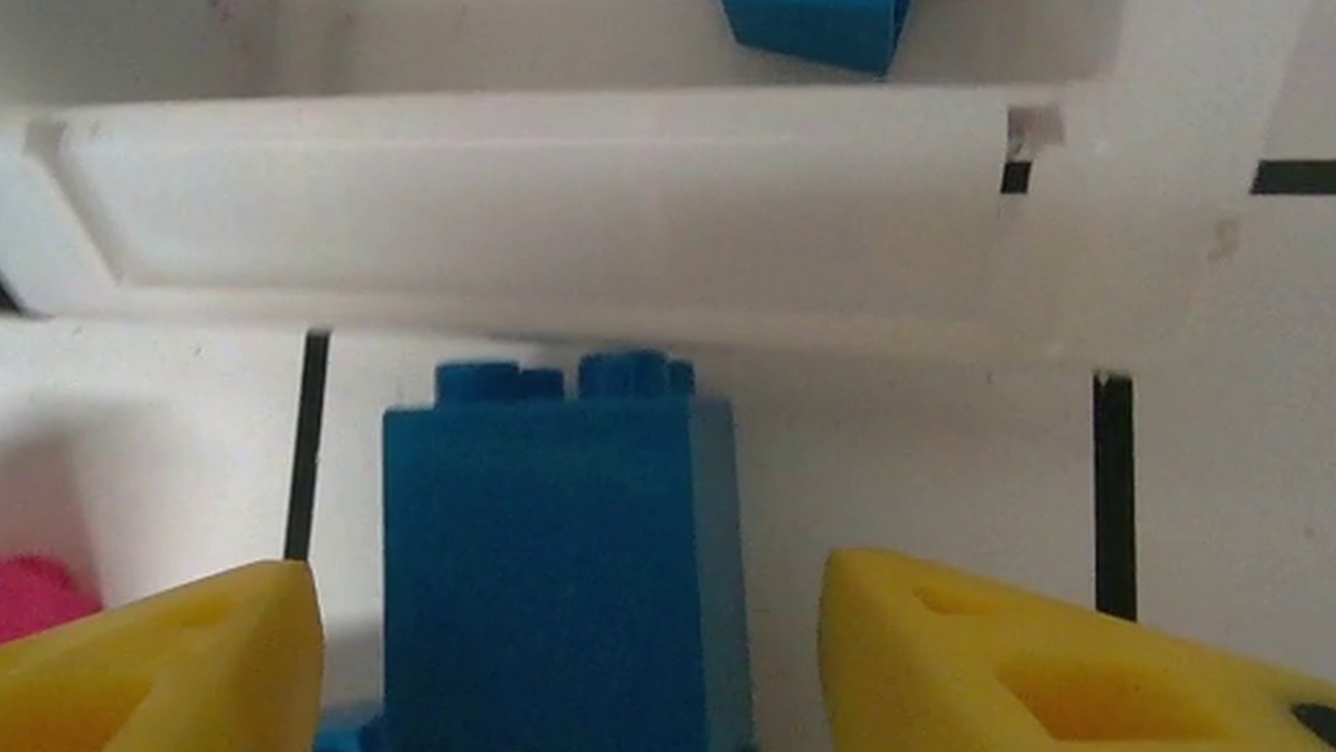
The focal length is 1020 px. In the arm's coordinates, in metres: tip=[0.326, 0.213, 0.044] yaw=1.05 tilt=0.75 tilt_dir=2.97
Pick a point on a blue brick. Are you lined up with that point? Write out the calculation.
Blue brick: pixel (554, 642)
Where the gripper would land if lowered vertically: (569, 610)
Gap right in the image ≈ -0.002 m
Gap up in the image ≈ -0.002 m
Image right, in the arm's axes = (cos(yaw), sin(yaw)) = (cos(1.05), sin(1.05)) = (0.498, 0.867)
Image up, in the arm's axes = (-sin(yaw), cos(yaw)) = (-0.867, 0.498)
Move = gap right · image right + gap up · image up = -0.002 · (0.498, 0.867) + (-0.002) · (-0.867, 0.498) = (0.001, -0.003) m
Target = tip + move = (0.326, 0.213) + (0.001, -0.003) = (0.327, 0.210) m
Distance to move = √(0.001² + (-0.003)²) = 0.003 m
Lined up (within 0.02 m)? 0.003 < 0.02, so yes
